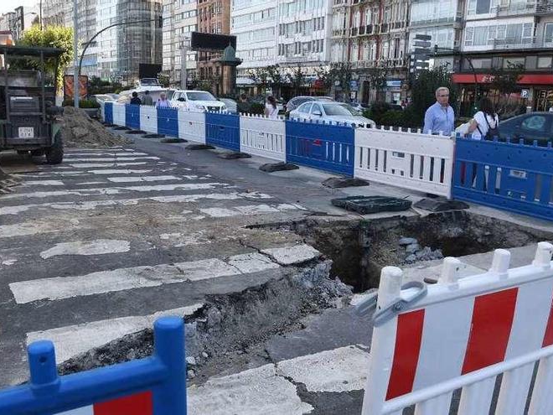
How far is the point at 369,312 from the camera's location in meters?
1.91

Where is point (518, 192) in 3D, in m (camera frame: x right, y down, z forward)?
(3.33, -0.21, 8.07)

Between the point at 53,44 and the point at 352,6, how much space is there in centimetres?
3679

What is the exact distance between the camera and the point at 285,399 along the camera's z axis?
3380mm

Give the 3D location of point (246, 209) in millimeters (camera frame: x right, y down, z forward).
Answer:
(-436, 25, 8428)

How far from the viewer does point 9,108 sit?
37.5 ft

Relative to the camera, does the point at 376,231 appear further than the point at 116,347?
Yes

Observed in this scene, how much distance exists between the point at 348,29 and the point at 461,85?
21.6 meters

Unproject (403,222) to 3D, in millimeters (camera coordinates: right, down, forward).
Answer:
(1732, 206, 7951)

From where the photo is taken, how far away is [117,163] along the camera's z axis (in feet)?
44.2

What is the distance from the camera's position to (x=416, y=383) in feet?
6.76

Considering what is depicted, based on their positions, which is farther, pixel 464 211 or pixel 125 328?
pixel 464 211

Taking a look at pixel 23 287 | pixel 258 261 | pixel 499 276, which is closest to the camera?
pixel 499 276

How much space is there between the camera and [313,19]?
77.8m

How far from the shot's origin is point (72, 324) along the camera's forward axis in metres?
4.20

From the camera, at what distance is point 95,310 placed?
447 cm

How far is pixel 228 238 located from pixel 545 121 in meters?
9.70

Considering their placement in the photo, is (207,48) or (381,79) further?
(381,79)

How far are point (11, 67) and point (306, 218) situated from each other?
1126 cm

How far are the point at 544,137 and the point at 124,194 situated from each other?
30.5ft

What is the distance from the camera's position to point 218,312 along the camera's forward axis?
183 inches

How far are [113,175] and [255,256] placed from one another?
624 centimetres

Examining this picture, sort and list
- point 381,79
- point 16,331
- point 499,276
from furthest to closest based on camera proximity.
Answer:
point 381,79, point 16,331, point 499,276
